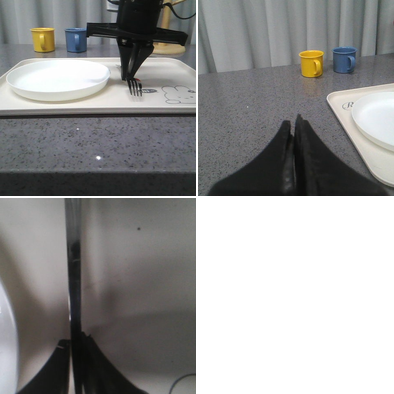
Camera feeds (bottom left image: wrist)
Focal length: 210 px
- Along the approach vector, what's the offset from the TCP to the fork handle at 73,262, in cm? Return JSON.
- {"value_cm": 2.2}
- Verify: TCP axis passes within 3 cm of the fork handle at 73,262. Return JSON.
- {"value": false}
